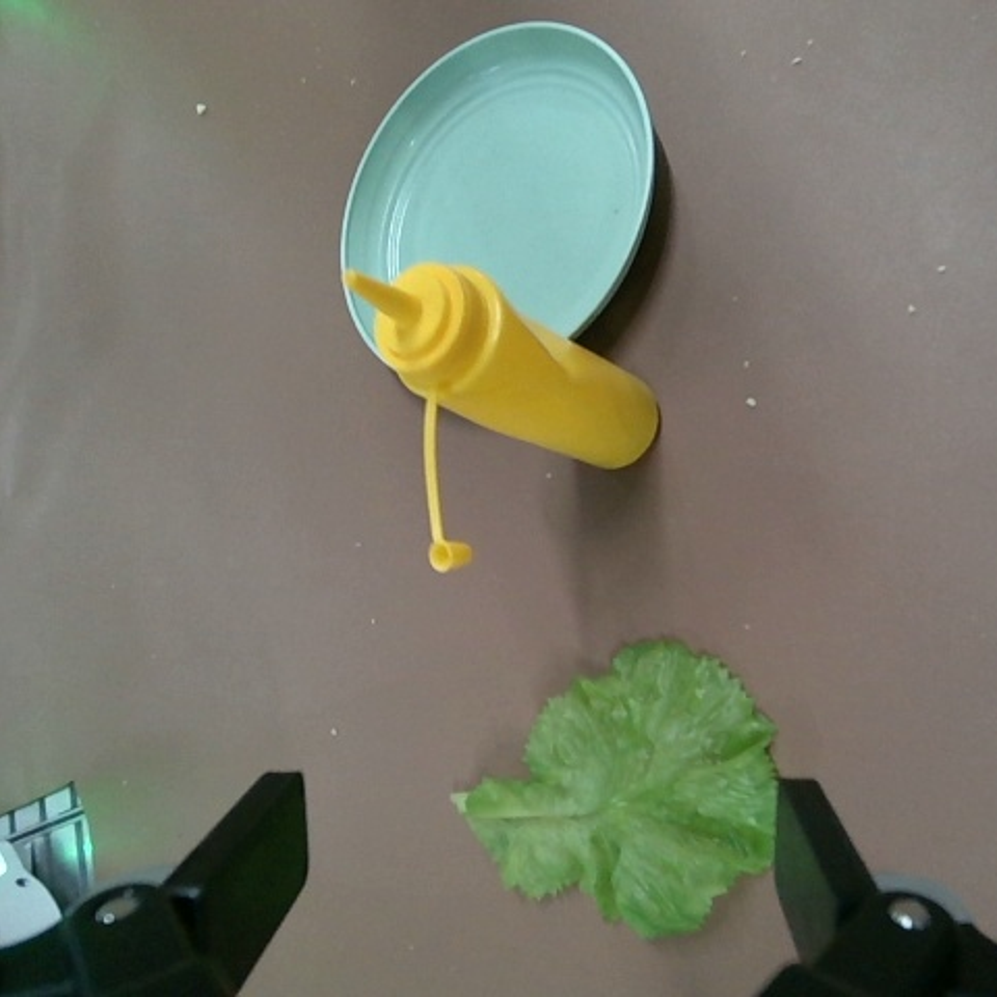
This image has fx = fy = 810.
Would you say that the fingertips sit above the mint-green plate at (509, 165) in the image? no
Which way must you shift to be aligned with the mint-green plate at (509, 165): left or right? left
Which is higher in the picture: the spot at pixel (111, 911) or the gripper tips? the gripper tips
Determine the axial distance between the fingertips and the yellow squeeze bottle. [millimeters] 106 mm
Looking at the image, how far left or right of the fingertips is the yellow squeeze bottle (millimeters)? 36 mm left
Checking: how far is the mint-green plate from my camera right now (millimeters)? 443 mm
